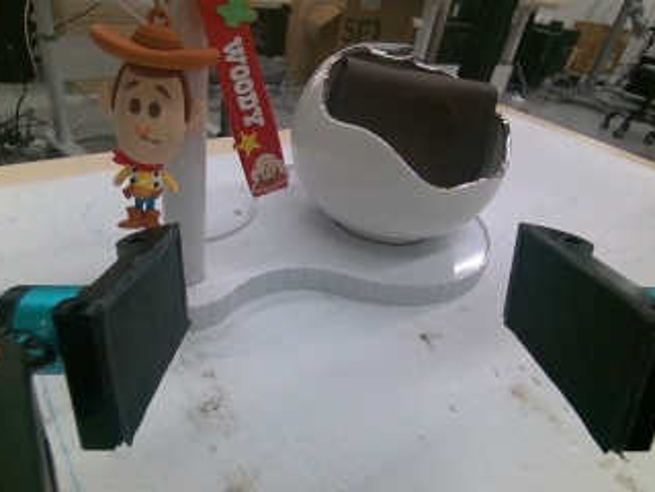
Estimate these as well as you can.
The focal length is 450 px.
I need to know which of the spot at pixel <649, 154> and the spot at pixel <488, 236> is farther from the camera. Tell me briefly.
It's the spot at pixel <649, 154>.
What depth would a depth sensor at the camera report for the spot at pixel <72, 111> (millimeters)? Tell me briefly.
Depth: 1960 millimeters.
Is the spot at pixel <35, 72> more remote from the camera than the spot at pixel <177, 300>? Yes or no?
yes
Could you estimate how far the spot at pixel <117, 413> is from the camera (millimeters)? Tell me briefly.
It's about 71 millimeters away.
